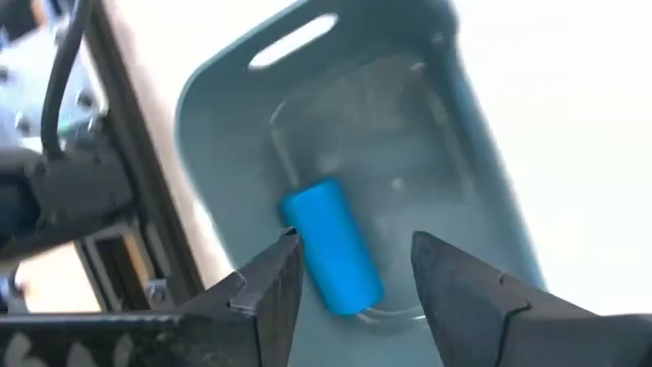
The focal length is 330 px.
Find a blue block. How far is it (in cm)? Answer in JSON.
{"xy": [331, 245], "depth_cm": 14.2}
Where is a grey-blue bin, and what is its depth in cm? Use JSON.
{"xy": [220, 153], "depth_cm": 12.8}
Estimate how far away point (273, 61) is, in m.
0.128
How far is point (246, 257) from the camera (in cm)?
12.6
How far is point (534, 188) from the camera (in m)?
0.150
